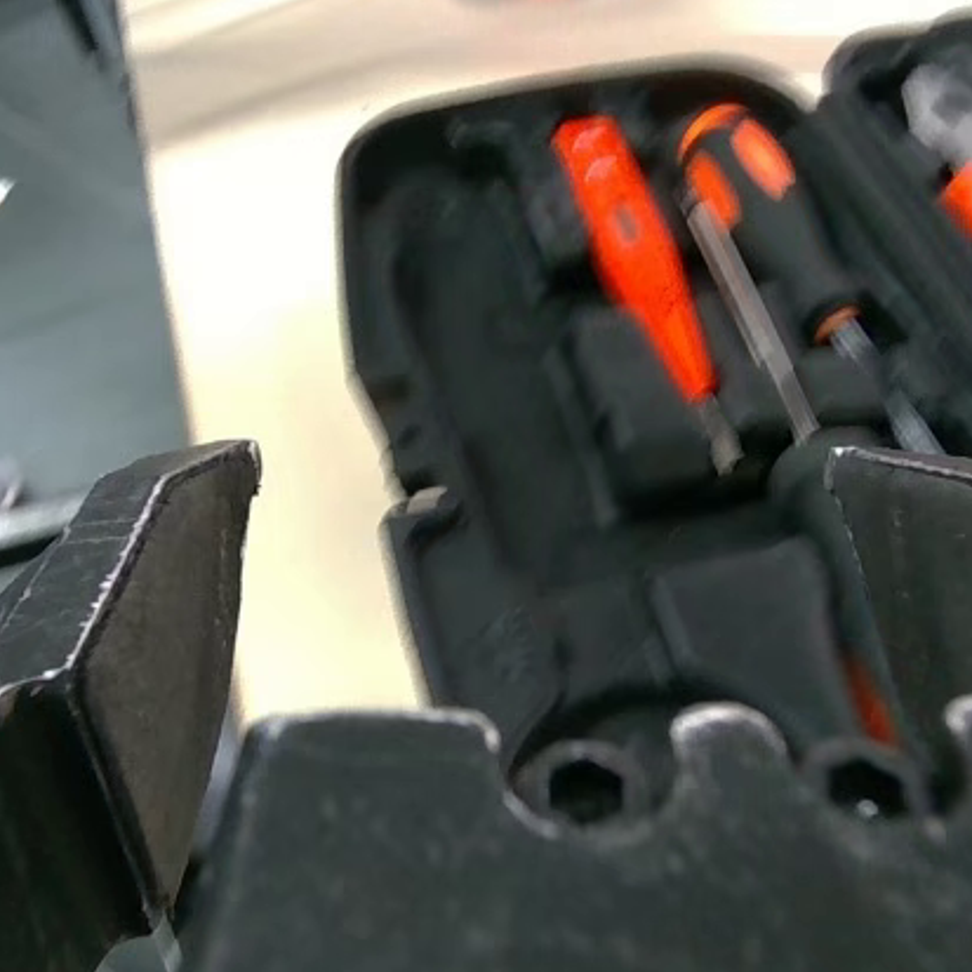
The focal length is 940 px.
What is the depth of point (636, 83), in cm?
28.5
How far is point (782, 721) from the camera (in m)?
0.169
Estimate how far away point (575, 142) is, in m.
0.271
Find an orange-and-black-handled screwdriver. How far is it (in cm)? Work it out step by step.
Position in the image: (638, 260)
Endpoints: (625, 306), (685, 279)
Size in pixels = √((685 − 625)² + (306 − 279)²) = 66 px
Real size ≈ 1.8 cm
Depth = focal length × real size / size in pixels = 940 × 1.8 / 66 = 25.6 cm
